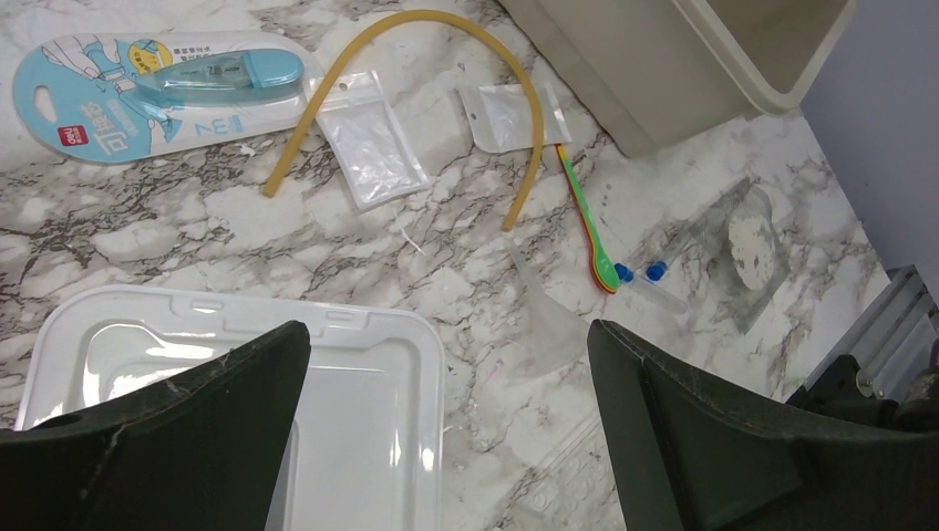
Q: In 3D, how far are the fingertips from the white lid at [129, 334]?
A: 200 mm
